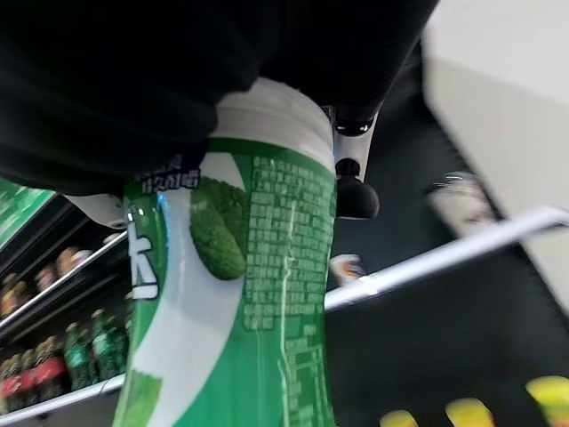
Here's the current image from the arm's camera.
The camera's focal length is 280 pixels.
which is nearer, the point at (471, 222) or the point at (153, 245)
point at (153, 245)
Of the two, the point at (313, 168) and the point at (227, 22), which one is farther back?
point at (313, 168)
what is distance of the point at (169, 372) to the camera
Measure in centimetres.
6.1
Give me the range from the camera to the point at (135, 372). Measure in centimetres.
6.6
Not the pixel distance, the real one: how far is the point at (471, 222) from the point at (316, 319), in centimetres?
56.7
